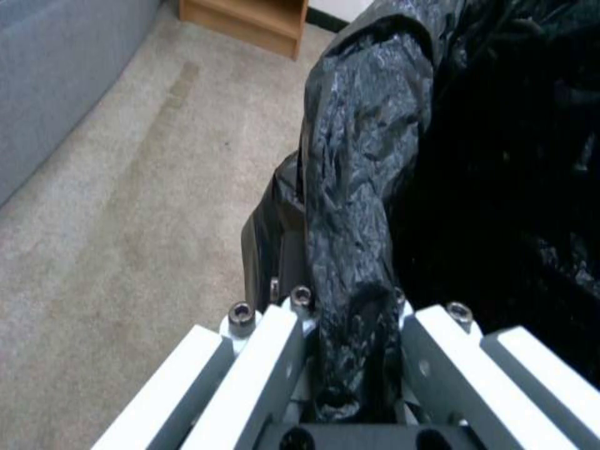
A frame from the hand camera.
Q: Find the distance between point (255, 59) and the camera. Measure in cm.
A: It's 98.1 centimetres away.
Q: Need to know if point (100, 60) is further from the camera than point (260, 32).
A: no
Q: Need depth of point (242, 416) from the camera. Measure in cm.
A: 6.2 centimetres from the camera.
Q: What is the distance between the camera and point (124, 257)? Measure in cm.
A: Roughly 48.4 centimetres.
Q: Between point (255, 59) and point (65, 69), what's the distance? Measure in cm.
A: Best guess: 54.9 centimetres.
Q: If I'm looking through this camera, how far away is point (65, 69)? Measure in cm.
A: 54.8 centimetres or so.
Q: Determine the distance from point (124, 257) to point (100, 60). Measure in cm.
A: approx 37.1 centimetres
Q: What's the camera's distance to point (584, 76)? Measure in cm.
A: Roughly 15.7 centimetres from the viewpoint.
